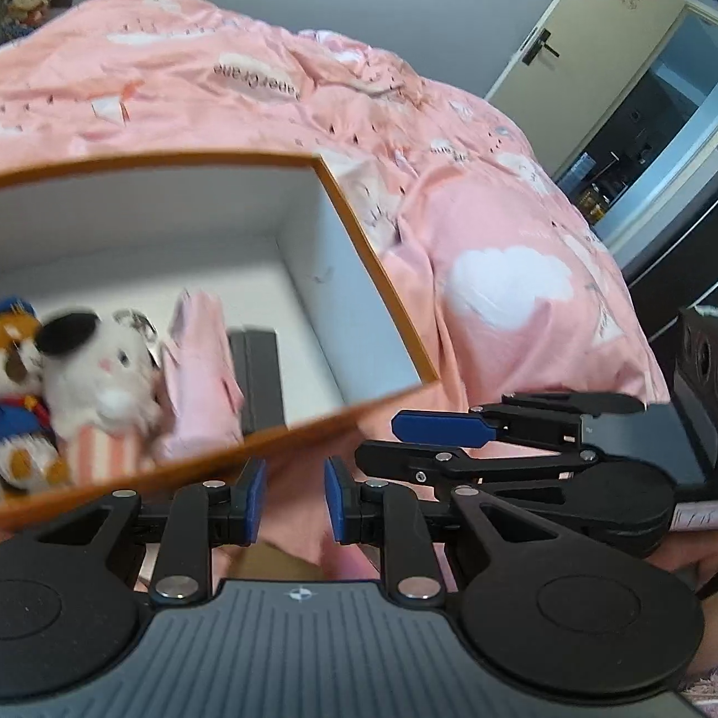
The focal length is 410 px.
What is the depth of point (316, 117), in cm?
58.4
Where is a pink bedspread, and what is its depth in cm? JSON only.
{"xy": [513, 297], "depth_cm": 38.3}
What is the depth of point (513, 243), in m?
0.423
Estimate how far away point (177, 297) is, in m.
0.344
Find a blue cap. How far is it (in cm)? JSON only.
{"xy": [10, 305], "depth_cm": 23.1}
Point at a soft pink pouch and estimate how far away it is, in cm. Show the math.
Position in the image: (206, 400)
Edge pixels: (163, 375), (235, 381)
Size in pixels = √((235 - 163)² + (381 - 375)²) = 72 px
Real size ≈ 4.3 cm
Distance from the camera = focal length × real size / size in pixels = 410 × 4.3 / 72 = 24.5 cm
